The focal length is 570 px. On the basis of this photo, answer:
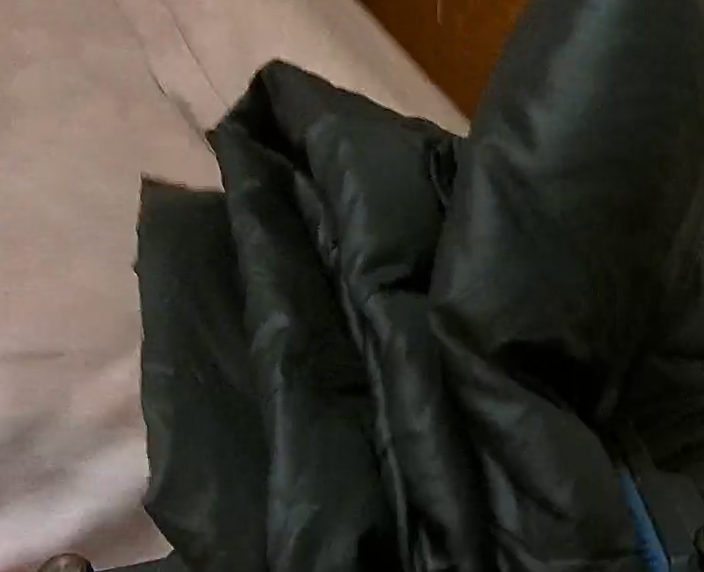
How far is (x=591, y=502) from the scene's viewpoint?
0.067m

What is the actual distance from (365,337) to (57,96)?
1.063ft

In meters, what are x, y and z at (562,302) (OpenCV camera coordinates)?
(0.030, 0.002, 0.079)

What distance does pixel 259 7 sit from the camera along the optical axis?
43.9 cm

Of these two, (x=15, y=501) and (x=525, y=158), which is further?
(x=15, y=501)

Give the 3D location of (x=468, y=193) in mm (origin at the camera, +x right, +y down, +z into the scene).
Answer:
(18, -14, 87)

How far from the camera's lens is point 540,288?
0.079m

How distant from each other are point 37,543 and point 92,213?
0.176 meters

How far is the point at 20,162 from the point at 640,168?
0.964 feet

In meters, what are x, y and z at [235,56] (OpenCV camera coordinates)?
(-0.099, -0.181, 0.428)

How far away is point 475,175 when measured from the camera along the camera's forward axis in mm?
87

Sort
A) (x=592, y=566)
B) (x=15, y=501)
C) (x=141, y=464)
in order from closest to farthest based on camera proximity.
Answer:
(x=592, y=566) → (x=15, y=501) → (x=141, y=464)

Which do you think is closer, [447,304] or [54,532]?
[447,304]

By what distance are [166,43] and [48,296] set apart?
11.72 inches

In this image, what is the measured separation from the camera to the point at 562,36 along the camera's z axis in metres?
0.083

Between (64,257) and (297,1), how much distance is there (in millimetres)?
318

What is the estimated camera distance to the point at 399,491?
0.249 ft

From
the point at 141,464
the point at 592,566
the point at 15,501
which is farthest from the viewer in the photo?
the point at 141,464

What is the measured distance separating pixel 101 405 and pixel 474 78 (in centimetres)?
67.8

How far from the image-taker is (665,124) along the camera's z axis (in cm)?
8.0

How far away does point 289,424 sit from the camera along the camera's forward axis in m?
0.079

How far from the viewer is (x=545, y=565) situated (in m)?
0.066
